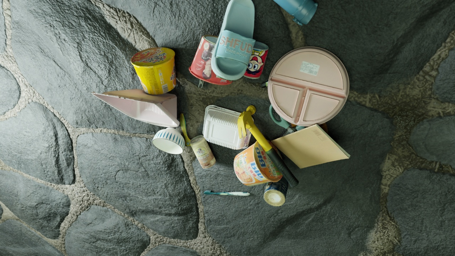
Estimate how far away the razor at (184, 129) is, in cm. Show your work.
Edges: (180, 114), (188, 146)
True span across the view: about 12.0 cm
Span in the image = sqrt((188 - 180)^2 + (146 - 114)^2) = 33 px
Focal length: about 330 px
Distance = focal length * true span / span in the image = 330 * 12.0 / 33 = 120.0 cm
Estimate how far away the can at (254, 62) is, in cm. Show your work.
Edges: (263, 43), (251, 78)
True span across the view: about 11.0 cm
Span in the image = sqrt((263 - 251)^2 + (78 - 43)^2) = 37 px
Distance = focal length * true span / span in the image = 330 * 11.0 / 37 = 98.1 cm
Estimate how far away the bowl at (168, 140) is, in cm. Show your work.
Edges: (152, 141), (184, 141)
True span across the view: about 11.9 cm
Span in the image = 184 - 152 = 32 px
Distance = focal length * true span / span in the image = 330 * 11.9 / 32 = 122.7 cm
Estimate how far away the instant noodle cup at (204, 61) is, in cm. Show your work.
Edges: (203, 35), (220, 85)
True span across the view: about 15.4 cm
Span in the image = sqrt((220 - 203)^2 + (85 - 35)^2) = 53 px
Distance = focal length * true span / span in the image = 330 * 15.4 / 53 = 95.9 cm
